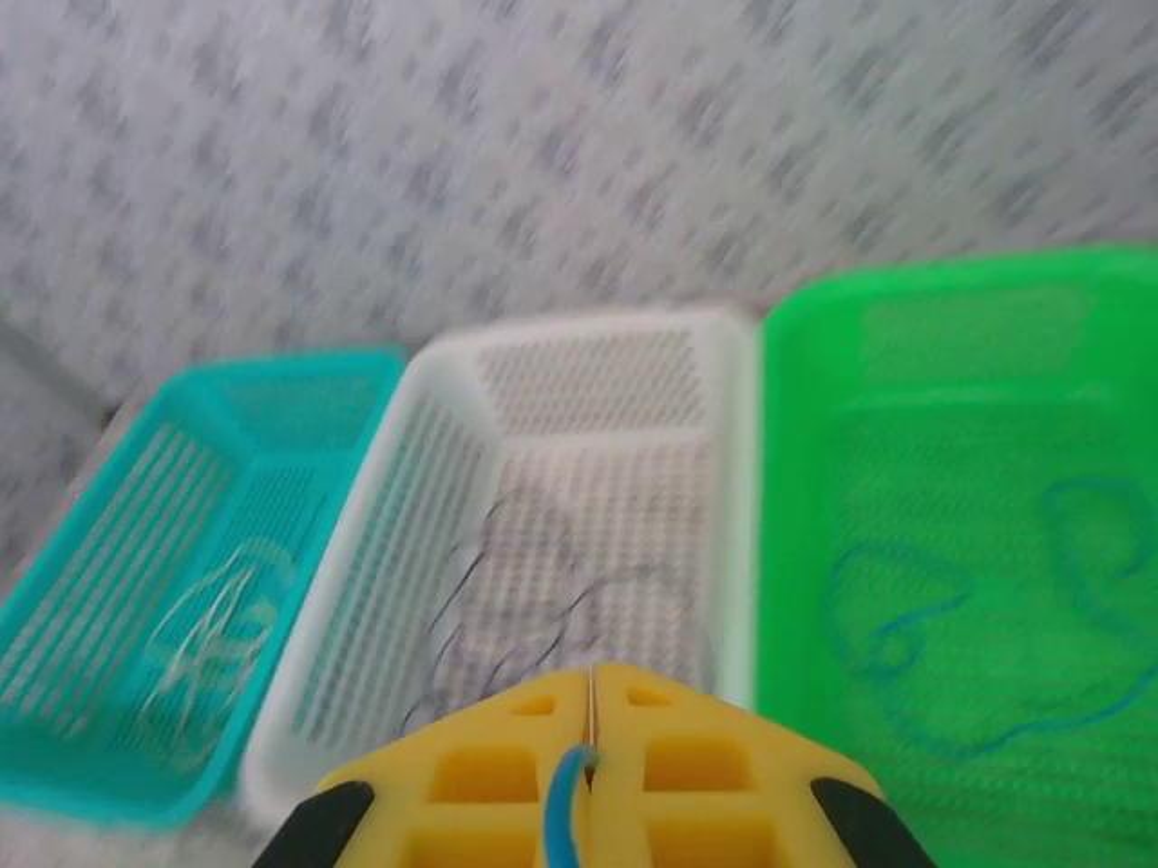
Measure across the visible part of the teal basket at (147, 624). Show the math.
Real size ≈ 35.1 cm
Edges: (68, 812), (254, 361)
Size in pixels = √((254 − 68)² + (812 − 361)²) = 488 px
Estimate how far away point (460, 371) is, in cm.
55.3
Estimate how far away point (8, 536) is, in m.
0.764
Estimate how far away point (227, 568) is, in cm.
60.6
